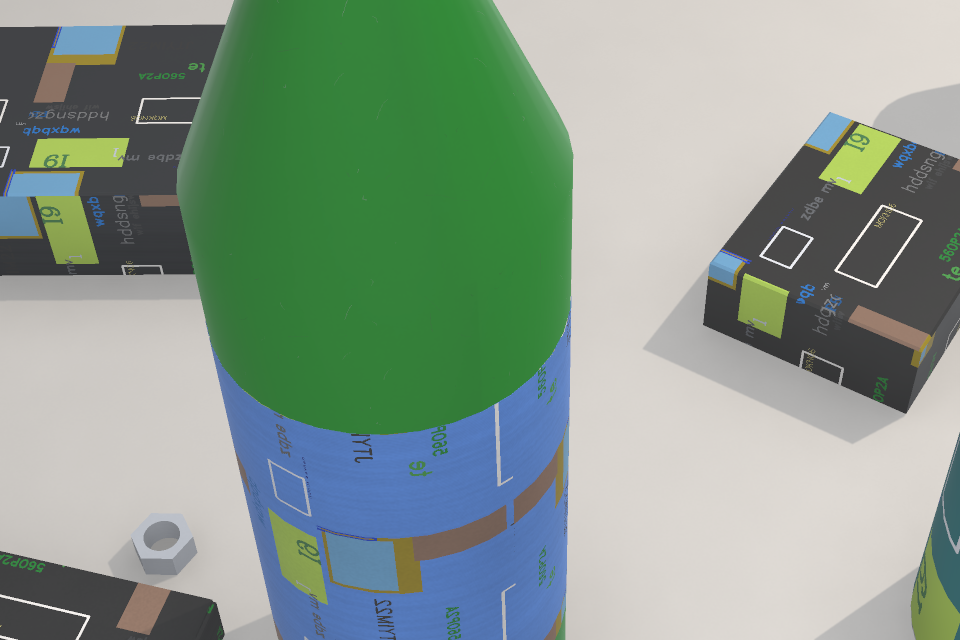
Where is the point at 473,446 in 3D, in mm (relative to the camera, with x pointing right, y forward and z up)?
(-1, 315, -25)

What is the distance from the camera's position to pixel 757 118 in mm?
598

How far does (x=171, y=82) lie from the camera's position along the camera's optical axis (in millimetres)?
561

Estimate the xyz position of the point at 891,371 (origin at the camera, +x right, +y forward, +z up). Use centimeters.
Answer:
(12.6, 48.9, -1.6)

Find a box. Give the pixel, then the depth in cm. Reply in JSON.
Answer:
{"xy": [848, 263], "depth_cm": 50.2}

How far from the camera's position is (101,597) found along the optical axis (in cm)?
44.0

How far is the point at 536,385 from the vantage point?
1.043ft

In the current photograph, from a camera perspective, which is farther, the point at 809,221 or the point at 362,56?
the point at 809,221

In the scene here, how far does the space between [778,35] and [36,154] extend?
0.951 feet

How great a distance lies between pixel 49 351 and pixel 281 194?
0.28 m

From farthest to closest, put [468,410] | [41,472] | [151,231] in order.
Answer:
[151,231] → [41,472] → [468,410]

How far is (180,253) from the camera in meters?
0.54

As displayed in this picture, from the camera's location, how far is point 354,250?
0.904 ft

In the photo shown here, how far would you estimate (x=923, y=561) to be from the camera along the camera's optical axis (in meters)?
0.43

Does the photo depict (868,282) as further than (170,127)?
No

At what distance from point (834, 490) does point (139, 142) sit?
0.838 feet

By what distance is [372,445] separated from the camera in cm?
30.8

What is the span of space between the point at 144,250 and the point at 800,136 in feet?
0.79
